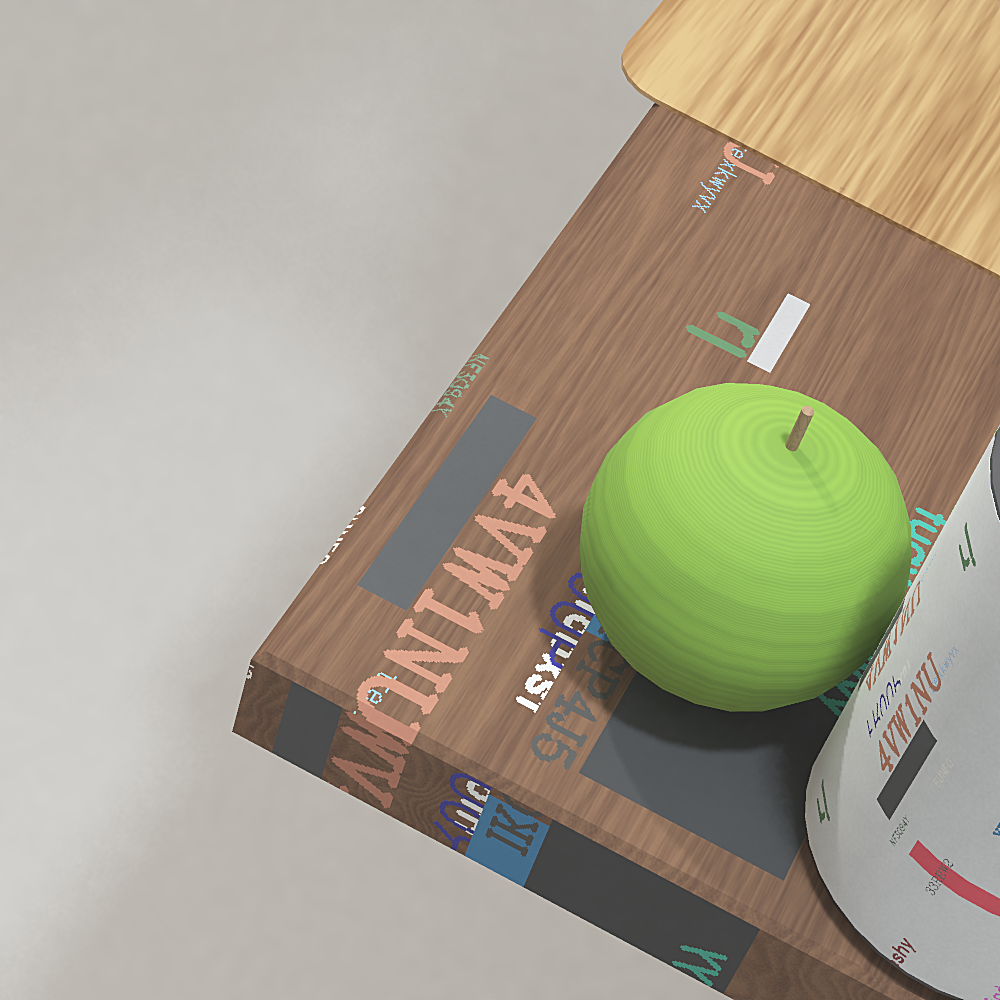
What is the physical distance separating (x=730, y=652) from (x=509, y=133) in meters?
1.253

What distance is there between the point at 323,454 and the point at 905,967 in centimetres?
102.6

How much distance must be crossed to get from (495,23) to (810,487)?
133.7 centimetres

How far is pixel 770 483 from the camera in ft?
1.624

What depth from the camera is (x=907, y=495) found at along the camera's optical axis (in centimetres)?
58.7

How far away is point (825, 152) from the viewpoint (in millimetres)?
658

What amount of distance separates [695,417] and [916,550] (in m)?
0.092

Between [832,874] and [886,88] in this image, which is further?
[886,88]

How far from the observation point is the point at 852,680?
54.7cm

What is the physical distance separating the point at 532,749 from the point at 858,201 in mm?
197

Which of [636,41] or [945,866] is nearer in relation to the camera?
[945,866]

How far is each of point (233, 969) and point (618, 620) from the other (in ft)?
2.630

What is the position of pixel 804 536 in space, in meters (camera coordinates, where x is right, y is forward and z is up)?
(0.057, 0.493, -0.007)

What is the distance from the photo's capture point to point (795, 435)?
0.497 meters

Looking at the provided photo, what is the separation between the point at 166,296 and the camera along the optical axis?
1.553 metres

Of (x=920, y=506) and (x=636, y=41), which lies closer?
(x=920, y=506)

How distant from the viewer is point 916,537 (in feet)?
1.899

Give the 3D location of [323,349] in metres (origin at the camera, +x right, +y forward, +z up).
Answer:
(-0.104, 1.554, 0.089)

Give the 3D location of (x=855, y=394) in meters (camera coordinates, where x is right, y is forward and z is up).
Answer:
(0.082, 0.604, 0.024)

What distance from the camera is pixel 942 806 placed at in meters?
0.468

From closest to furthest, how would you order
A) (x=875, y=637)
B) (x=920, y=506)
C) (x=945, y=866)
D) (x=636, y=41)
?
(x=945, y=866) → (x=875, y=637) → (x=920, y=506) → (x=636, y=41)

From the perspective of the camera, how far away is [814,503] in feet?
1.624

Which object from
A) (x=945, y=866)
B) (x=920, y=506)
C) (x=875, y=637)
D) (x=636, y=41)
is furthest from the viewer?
(x=636, y=41)
